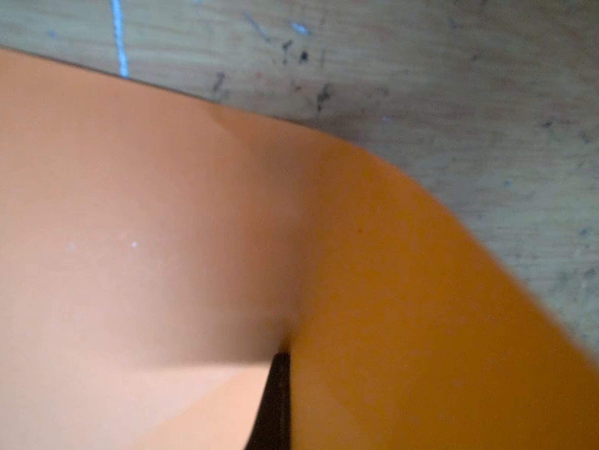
3D distance between the spot at pixel 35,190 and the paper seen at 113,233 (cm): 1.9
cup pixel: cup not found
the spot at pixel 291,170 camera depth (cm): 6.9
